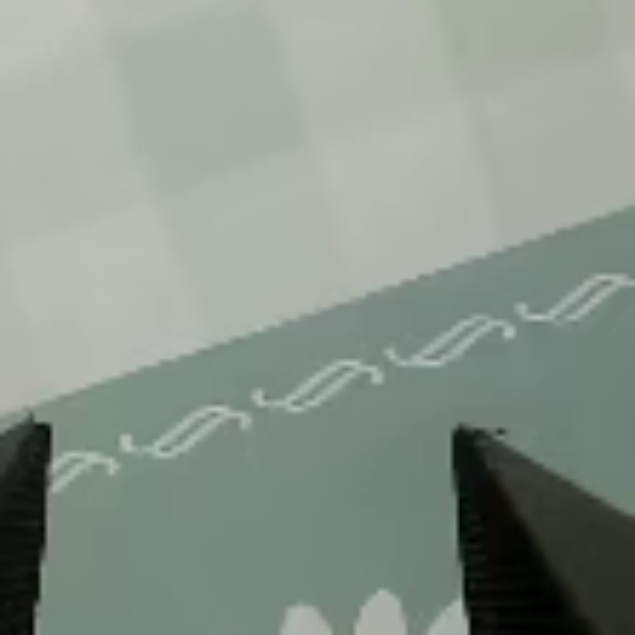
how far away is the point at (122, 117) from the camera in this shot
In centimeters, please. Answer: 32.2 centimeters
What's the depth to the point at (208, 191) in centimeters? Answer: 32.8 centimeters
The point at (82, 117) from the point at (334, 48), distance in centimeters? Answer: 6.2 centimeters
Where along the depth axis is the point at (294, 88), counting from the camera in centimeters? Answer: 32.6 centimeters
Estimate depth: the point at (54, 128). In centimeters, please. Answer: 32.0 centimeters
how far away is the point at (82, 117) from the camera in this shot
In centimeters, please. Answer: 32.0 centimeters
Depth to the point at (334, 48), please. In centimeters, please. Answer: 32.5 centimeters
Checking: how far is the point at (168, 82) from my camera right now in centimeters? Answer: 32.1 centimeters
